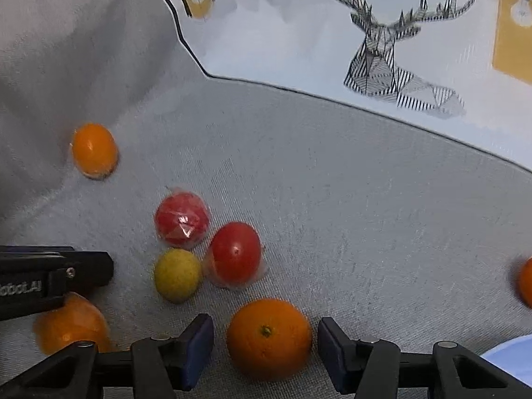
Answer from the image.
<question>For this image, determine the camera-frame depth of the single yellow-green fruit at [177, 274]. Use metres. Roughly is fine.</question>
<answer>0.17 metres</answer>
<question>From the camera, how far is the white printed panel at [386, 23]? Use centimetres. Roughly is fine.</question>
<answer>31 centimetres</answer>
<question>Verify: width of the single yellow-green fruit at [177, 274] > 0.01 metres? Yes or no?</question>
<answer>Yes</answer>
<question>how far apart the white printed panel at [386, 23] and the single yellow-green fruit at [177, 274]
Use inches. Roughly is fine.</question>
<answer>14 inches</answer>
